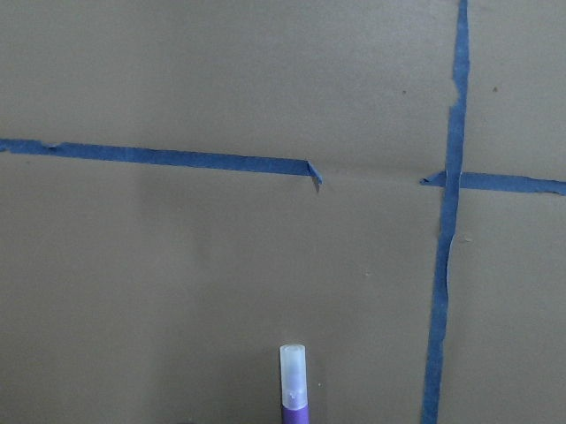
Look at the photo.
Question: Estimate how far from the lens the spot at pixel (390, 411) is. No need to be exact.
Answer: about 0.26 metres

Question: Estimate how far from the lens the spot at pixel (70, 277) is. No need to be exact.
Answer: about 0.28 metres

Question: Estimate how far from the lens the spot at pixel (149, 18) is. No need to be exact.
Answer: about 0.27 metres

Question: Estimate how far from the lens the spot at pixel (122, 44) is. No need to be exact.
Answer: about 0.28 metres

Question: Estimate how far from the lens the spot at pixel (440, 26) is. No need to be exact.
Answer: about 0.26 metres

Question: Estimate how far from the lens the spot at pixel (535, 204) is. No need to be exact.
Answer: about 0.25 metres

